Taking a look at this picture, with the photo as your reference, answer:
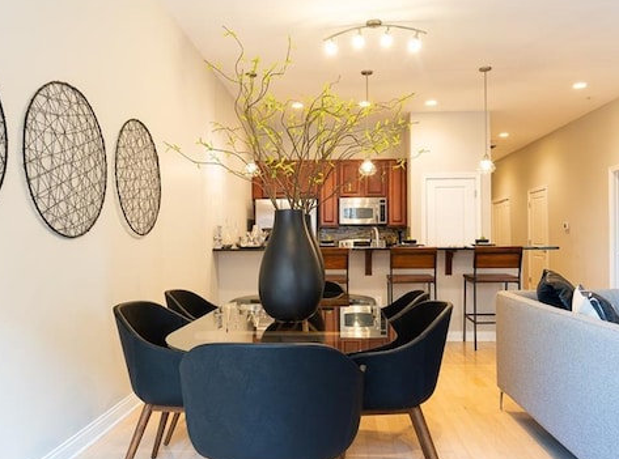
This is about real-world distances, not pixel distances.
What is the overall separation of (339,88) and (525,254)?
591cm

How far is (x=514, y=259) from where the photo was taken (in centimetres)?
479

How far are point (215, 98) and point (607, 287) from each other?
5.38 meters

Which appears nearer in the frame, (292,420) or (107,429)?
(292,420)

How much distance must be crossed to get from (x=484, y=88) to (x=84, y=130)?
4574mm

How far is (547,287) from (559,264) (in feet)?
18.4

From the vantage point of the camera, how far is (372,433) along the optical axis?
2.64 meters

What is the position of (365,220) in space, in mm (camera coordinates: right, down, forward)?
(854, -129, 7118)

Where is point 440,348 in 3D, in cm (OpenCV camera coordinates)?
(55, 51, 195)

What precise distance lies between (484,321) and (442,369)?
5.01 feet

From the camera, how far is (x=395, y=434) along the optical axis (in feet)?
8.58

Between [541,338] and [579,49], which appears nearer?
[541,338]

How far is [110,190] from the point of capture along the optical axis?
282cm

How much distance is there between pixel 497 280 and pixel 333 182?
321 centimetres

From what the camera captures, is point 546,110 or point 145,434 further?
point 546,110

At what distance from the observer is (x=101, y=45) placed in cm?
275

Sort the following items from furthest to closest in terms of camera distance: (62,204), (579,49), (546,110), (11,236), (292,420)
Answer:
1. (546,110)
2. (579,49)
3. (62,204)
4. (11,236)
5. (292,420)

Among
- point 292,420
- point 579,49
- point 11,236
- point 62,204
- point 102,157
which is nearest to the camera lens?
point 292,420

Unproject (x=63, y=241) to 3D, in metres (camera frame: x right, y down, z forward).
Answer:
(-1.25, 0.06, 2.32)

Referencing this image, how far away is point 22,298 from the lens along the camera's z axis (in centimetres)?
200

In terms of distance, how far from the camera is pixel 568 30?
409 centimetres

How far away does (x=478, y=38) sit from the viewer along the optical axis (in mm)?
4223

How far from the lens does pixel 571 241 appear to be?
7.07 meters
